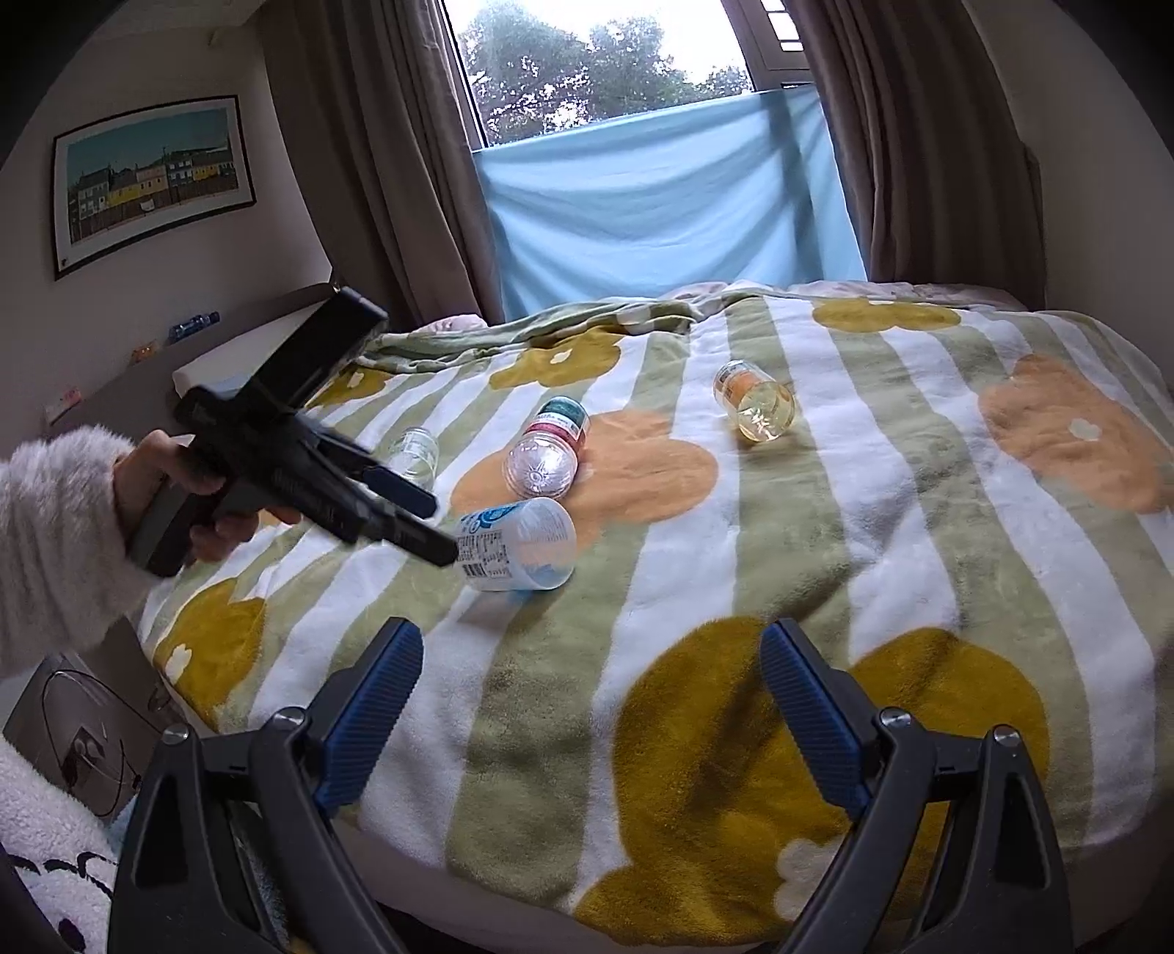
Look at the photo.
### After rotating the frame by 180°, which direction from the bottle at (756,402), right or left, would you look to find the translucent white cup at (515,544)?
right

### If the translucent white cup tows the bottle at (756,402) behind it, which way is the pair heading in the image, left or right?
left

